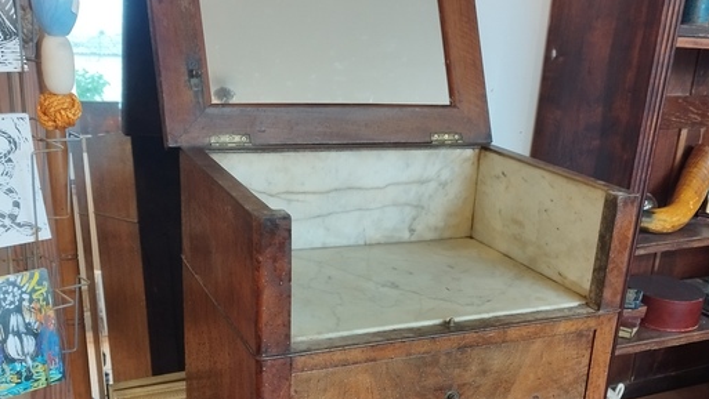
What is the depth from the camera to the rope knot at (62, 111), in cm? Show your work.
Edges: (36, 111), (81, 111)
True span parallel to the image plane: about 5.8 cm
Span in pixels = 81 - 36 = 45 px
Focal length: about 770 px
Depth = focal length * true span / span in pixels = 770 * 5.8 / 45 = 99.2 cm
